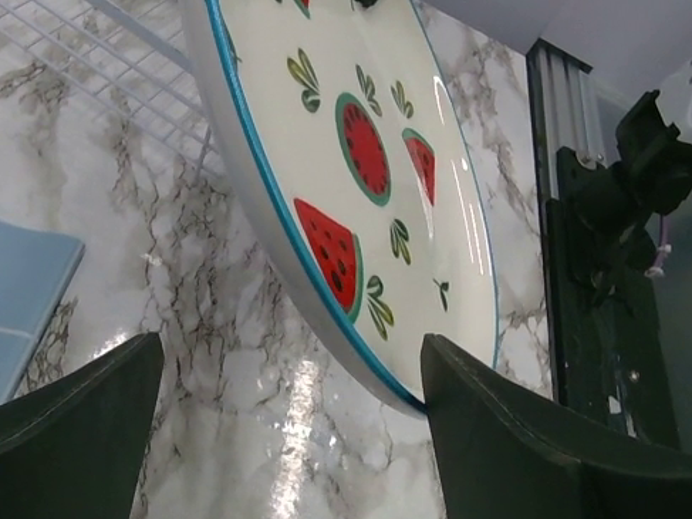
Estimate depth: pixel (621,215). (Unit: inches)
23 inches.
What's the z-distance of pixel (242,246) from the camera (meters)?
0.41 meters.
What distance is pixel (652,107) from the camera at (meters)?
0.53 meters.
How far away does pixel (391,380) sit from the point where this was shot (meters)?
0.14 meters.
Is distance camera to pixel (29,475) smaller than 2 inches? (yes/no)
No.
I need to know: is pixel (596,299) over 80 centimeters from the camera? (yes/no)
No.
